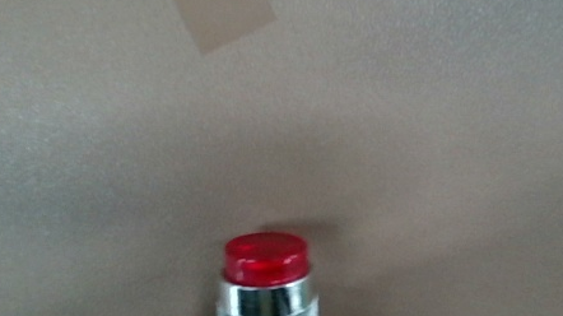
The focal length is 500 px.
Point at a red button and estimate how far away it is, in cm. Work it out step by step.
Location: (263, 260)
Edge pixels: (226, 259), (307, 259)
Span in pixels = 307 - 226 = 81 px
Real span ≈ 2.2 cm
Distance = focal length × real span / span in pixels = 500 × 2.2 / 81 = 13.6 cm
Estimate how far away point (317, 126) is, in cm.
14.0
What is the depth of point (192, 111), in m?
0.139
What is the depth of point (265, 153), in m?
0.142
